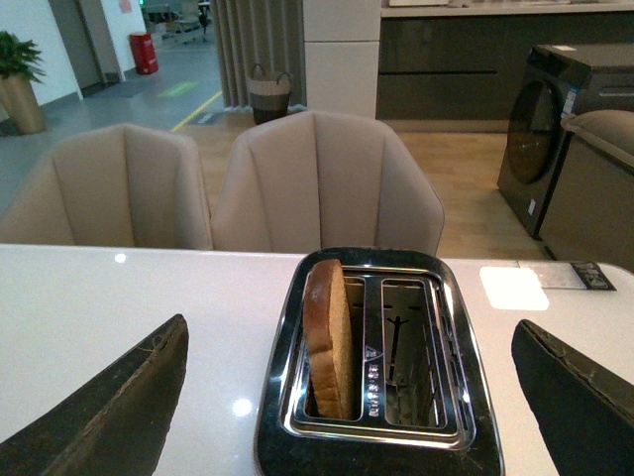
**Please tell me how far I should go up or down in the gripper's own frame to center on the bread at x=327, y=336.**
down 12.1 cm

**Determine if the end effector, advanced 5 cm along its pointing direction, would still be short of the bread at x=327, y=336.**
yes

